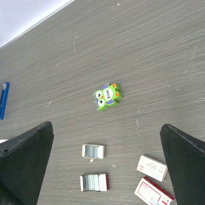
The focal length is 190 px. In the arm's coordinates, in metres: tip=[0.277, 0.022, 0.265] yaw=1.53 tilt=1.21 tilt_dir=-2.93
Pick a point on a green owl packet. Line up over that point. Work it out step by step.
Green owl packet: pixel (106, 95)
Where the gripper would land: (178, 142)
Gap right in the picture: about -0.151 m
Gap up in the picture: about 0.115 m
Picture right, in the arm's axes = (cos(yaw), sin(yaw)) = (cos(1.53), sin(1.53)) = (0.041, 0.999)
Picture up, in the arm's axes = (-sin(yaw), cos(yaw)) = (-0.999, 0.041)
Move = gap right * picture right + gap up * picture up = -0.151 * (0.041, 0.999) + 0.115 * (-0.999, 0.041) = (-0.121, -0.146) m
Goal = tip + move = (0.277, 0.022) + (-0.121, -0.146) = (0.156, -0.124) m
Length of the move = sqrt((-0.121)^2 + (-0.146)^2) = 0.190 m
Lined up to begin with (within 0.02 m)? 0.190 >= 0.02, so no
